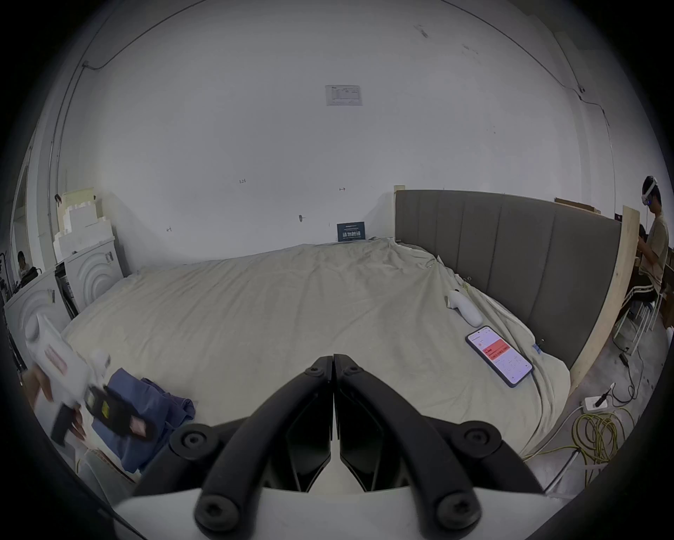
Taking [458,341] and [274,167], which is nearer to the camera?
[458,341]

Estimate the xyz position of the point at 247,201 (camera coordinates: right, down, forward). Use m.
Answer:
(-0.552, -0.427, 1.104)

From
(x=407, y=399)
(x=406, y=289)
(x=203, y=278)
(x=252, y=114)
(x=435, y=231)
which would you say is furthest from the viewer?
(x=252, y=114)

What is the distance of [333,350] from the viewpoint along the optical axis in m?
0.398

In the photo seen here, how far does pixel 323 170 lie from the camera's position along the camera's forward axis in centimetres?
110.1

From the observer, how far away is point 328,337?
0.434 meters

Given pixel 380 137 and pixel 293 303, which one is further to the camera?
pixel 380 137

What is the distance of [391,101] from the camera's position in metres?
0.962

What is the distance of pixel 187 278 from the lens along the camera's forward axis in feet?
2.731

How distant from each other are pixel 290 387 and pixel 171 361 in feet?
1.635

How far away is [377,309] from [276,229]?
91.0 cm

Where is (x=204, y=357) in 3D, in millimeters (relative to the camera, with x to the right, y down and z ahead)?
(-310, 202, 373)

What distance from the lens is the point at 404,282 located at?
62.1 centimetres

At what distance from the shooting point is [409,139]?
107.1 centimetres

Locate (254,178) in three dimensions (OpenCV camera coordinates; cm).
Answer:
(-50.0, -55.6, 106.2)

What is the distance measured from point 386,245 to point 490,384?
0.823 m

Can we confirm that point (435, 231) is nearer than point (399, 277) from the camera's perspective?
No

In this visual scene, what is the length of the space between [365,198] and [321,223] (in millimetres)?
317

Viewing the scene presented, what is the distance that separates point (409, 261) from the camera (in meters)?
0.772

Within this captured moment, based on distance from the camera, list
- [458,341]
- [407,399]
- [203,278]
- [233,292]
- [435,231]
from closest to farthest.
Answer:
[407,399]
[458,341]
[233,292]
[435,231]
[203,278]

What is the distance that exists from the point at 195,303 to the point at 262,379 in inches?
18.03

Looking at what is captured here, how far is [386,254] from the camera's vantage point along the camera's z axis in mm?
884

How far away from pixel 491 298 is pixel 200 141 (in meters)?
1.645
